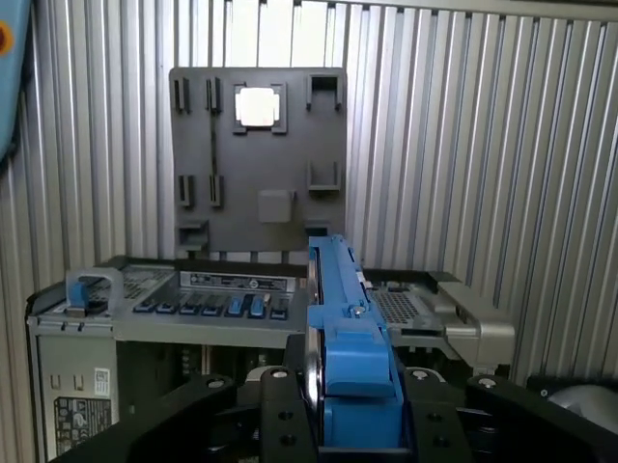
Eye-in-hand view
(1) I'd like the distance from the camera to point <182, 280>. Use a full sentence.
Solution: From the lens, point <182, 280> is about 46.7 centimetres away.
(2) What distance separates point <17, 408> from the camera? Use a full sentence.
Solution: Looking through the camera, point <17, 408> is about 51.3 centimetres away.
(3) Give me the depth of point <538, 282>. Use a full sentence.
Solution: From where the picture was taken, point <538, 282> is about 49.4 centimetres away.
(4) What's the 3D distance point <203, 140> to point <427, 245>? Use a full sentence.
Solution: The segment joining point <203, 140> and point <427, 245> has a length of 30.3 centimetres.
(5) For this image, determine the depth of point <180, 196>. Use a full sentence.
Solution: The distance between the lens and point <180, 196> is 43.9 centimetres.
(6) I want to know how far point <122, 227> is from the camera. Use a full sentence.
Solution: Point <122, 227> has a depth from the camera of 47.2 centimetres.
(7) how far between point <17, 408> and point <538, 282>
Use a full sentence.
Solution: The straight-line distance between point <17, 408> and point <538, 282> is 71.6 centimetres.
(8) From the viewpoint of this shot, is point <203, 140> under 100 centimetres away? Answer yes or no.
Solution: yes
